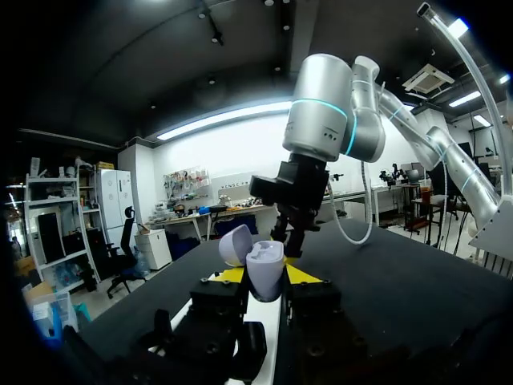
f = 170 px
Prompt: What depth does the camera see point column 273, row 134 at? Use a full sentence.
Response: The distance between the lens and point column 273, row 134 is 3.14 meters.

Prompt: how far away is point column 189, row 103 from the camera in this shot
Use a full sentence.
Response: The camera is separated from point column 189, row 103 by 2.77 meters.

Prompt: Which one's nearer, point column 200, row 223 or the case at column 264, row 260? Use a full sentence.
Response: Weighing point column 200, row 223 against the case at column 264, row 260 for camera distance, the nearer is the case at column 264, row 260.

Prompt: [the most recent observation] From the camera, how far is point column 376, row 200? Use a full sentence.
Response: Looking through the camera, point column 376, row 200 is about 2.55 meters away.

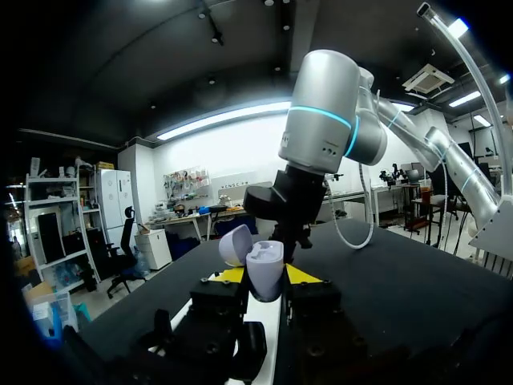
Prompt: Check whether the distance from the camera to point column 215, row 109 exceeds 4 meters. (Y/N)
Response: N.

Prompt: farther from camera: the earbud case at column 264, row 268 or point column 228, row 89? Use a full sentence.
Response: Comparing the earbud case at column 264, row 268 with point column 228, row 89, the object at greater depth is point column 228, row 89.

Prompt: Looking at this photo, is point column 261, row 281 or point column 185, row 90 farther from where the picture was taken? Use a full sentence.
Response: Of point column 261, row 281 and point column 185, row 90, the more distant from the viewpoint is point column 185, row 90.

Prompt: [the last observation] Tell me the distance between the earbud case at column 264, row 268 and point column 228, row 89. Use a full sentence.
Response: A straight line from the earbud case at column 264, row 268 to point column 228, row 89 would be 3.54 meters long.

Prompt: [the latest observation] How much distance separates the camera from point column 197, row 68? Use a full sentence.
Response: The z-distance from the camera to point column 197, row 68 is 2.11 meters.

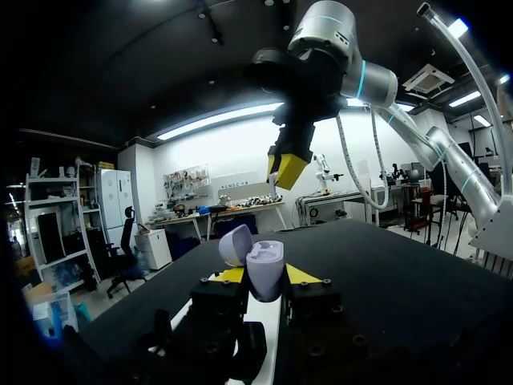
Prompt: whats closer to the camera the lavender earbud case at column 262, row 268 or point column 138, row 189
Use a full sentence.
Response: Comparing the lavender earbud case at column 262, row 268 with point column 138, row 189, the nearer to the camera is the lavender earbud case at column 262, row 268.

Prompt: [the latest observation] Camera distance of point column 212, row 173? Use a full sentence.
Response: Relative to the camera, point column 212, row 173 sits at a depth of 3.21 meters.

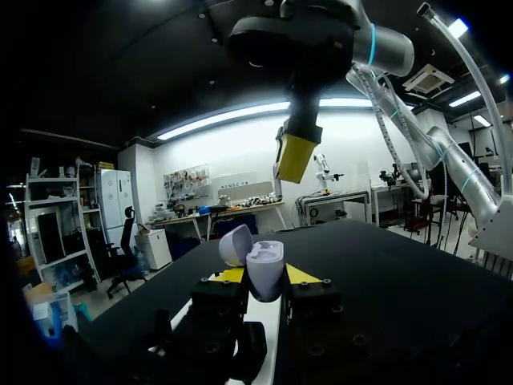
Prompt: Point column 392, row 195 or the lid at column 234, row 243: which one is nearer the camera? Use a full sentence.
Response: Of point column 392, row 195 and the lid at column 234, row 243, the lower depth value goes to the lid at column 234, row 243.

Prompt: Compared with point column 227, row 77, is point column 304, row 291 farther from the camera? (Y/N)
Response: N.

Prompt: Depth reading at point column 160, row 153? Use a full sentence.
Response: The camera is separated from point column 160, row 153 by 3.31 meters.

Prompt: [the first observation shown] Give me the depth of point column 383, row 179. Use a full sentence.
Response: As far as I can tell, point column 383, row 179 is 2.52 meters from the camera.

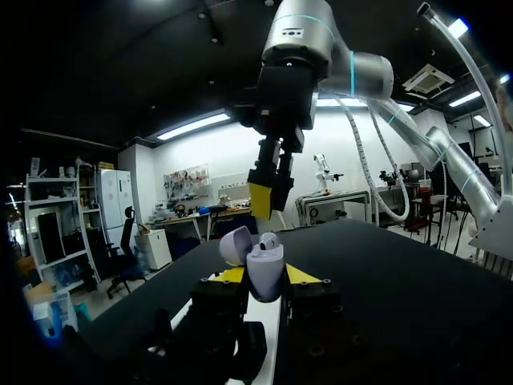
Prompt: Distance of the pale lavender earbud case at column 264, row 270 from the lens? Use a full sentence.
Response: In this image, the depth of the pale lavender earbud case at column 264, row 270 is roughly 0.10 meters.

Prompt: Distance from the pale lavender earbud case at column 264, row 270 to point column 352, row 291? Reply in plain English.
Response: Straight-line distance, point column 352, row 291 to the pale lavender earbud case at column 264, row 270: 0.21 meters.

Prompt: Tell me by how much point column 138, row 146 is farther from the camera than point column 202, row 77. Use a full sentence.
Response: Subtracting the depth of point column 202, row 77 from that of point column 138, row 146 gives 0.41 meters.

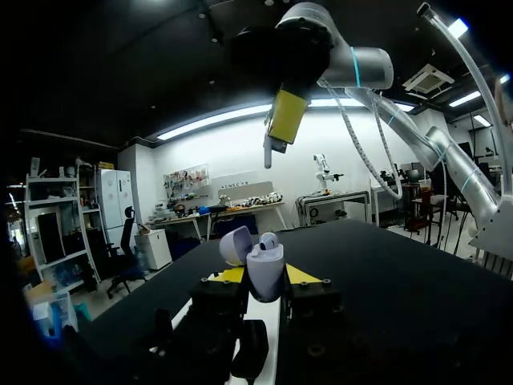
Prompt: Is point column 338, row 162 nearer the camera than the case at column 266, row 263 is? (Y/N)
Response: N.

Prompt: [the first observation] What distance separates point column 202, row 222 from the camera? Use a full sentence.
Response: In camera coordinates, point column 202, row 222 has a depth of 2.92 meters.

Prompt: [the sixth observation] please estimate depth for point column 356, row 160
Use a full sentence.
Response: The z-distance from the camera to point column 356, row 160 is 2.94 meters.

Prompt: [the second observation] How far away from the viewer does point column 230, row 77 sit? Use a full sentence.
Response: From the lens, point column 230, row 77 is about 2.57 meters away.

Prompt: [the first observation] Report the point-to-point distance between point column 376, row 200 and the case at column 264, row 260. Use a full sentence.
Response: The segment joining point column 376, row 200 and the case at column 264, row 260 has a length of 3.11 meters.

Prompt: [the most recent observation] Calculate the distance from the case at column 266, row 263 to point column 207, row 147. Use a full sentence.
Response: The case at column 266, row 263 and point column 207, row 147 sit about 3.56 meters from each other.

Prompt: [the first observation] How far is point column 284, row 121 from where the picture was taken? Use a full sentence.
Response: From where the picture was taken, point column 284, row 121 is about 3.12 meters away.

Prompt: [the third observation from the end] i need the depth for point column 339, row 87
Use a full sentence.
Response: In camera coordinates, point column 339, row 87 has a depth of 2.58 meters.

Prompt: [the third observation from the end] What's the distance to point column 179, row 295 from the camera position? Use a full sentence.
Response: The estimated depth of point column 179, row 295 from the camera is 0.27 meters.

